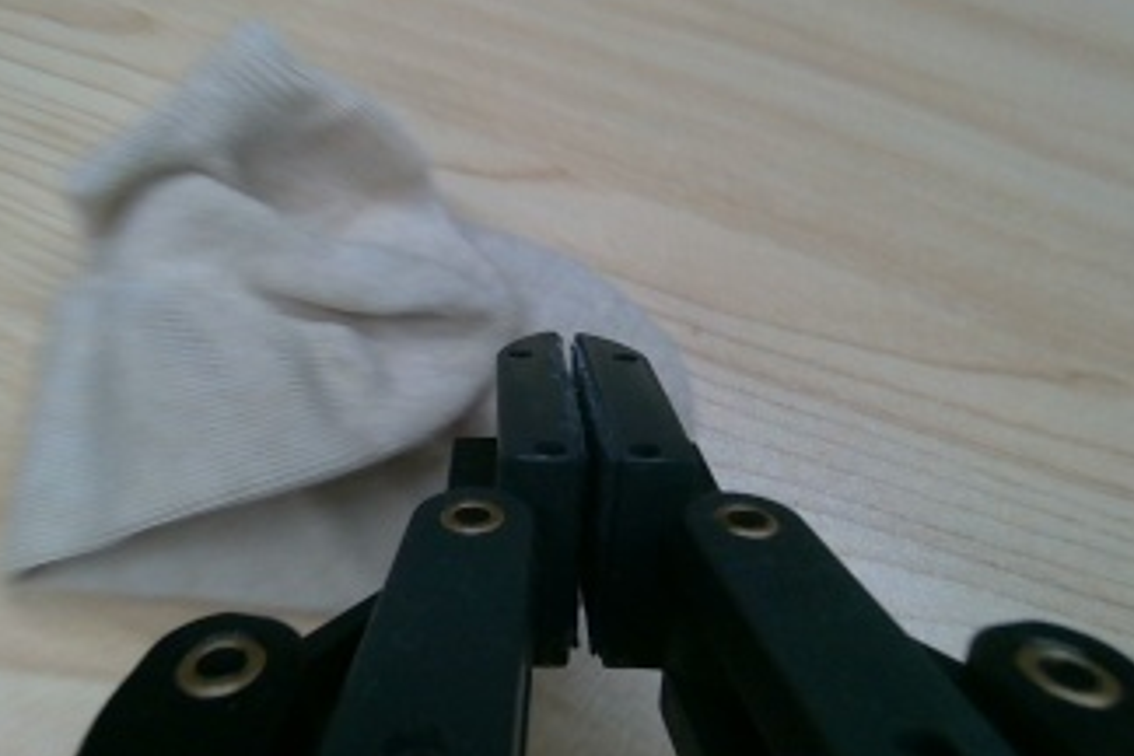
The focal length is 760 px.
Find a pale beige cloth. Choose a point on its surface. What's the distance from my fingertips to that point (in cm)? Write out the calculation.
Where the fingertips would meet: at (562, 418), depth ≈ 11.2 cm
Pale beige cloth: at (288, 313), depth ≈ 10.7 cm
Forward = object depth − fingertip depth = 10.7 − 11.2 = -0.5 cm
Right of the fingertips ≈ -3.9 cm
Down from the fingertips ≈ -1.5 cm
Distance = √(forward² + right² + down²) = √((-0.5)² + (-3.9)² + (-1.5)²) = 4.2 cm
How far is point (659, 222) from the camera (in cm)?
14.9
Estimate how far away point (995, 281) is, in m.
0.15
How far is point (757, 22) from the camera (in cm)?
17.7
